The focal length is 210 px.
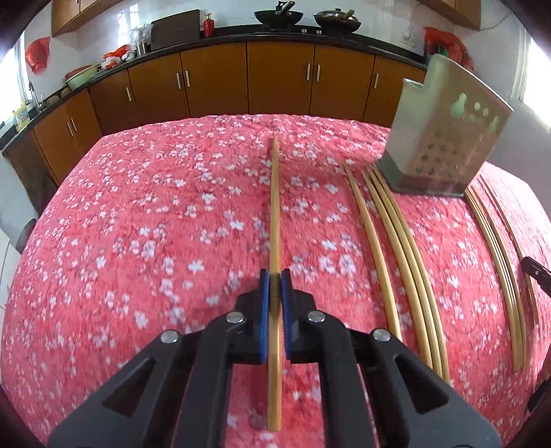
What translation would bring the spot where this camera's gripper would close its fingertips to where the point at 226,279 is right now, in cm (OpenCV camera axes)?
(-3.1, 0.0, 0.1)

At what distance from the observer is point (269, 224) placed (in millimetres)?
161

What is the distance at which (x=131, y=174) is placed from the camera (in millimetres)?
202

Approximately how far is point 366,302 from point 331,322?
0.070m

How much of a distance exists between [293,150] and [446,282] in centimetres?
20.4

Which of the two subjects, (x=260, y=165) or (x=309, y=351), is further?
(x=260, y=165)

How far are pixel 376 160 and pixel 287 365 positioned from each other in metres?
0.232

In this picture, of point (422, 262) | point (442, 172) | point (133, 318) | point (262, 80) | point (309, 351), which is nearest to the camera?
point (309, 351)

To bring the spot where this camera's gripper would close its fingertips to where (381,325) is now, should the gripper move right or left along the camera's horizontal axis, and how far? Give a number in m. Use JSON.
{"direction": "right", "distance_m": 0.068}

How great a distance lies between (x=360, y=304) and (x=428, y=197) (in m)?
0.158

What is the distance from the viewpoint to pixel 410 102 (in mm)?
138

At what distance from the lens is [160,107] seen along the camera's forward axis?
107.8cm

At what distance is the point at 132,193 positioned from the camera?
0.182 meters

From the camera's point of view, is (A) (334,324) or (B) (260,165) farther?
(B) (260,165)

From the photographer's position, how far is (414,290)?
0.121 metres

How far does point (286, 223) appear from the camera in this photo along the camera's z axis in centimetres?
16.3

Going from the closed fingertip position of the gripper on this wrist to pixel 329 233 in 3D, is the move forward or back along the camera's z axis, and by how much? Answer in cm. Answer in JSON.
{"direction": "forward", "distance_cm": 2.7}

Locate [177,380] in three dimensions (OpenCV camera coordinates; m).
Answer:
(-0.029, 0.047, 0.046)

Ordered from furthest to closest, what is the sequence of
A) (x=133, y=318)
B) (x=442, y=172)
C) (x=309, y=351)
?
(x=442, y=172) → (x=133, y=318) → (x=309, y=351)

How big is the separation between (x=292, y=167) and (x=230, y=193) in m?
0.069

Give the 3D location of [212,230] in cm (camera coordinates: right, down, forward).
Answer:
(-4.7, 0.4, 15.6)

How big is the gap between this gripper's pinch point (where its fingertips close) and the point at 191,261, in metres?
0.059

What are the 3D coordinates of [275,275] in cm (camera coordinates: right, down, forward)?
(0.0, 3.2, 12.9)

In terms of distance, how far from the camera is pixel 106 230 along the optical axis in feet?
0.497

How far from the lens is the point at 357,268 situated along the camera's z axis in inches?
5.45

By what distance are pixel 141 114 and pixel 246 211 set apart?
4.829ft

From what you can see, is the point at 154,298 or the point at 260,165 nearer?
the point at 154,298
